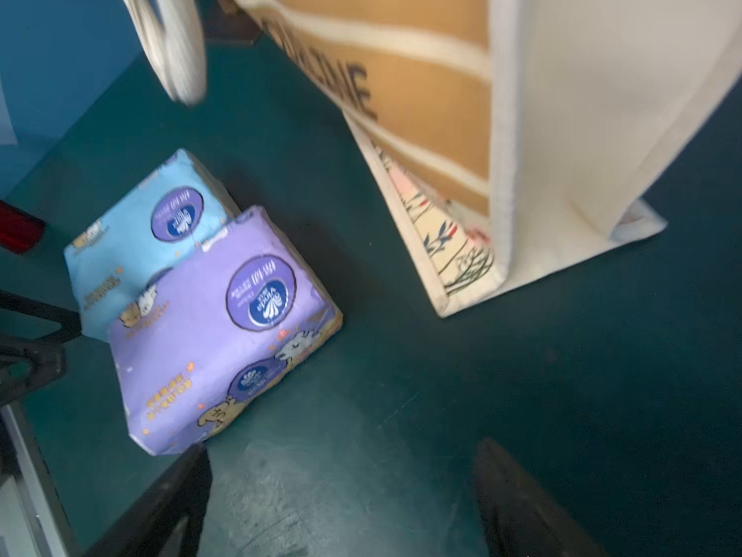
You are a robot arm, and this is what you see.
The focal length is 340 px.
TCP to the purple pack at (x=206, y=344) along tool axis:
10.3 cm.
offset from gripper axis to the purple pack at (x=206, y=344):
7.7 cm left; 3.5 cm down.
